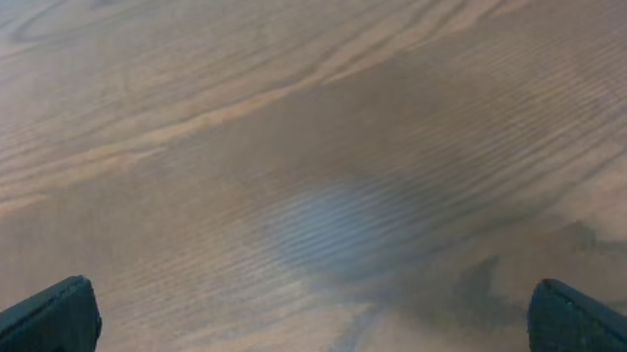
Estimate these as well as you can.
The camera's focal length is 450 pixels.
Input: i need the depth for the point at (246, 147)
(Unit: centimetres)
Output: roughly 35.6 cm
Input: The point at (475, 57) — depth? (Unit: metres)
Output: roughly 0.358 m
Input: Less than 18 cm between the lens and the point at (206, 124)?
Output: no
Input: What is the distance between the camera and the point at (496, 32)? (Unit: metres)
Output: roughly 0.367 m
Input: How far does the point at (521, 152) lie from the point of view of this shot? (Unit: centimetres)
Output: roughly 30.9 cm
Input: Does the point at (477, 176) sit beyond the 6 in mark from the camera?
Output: yes
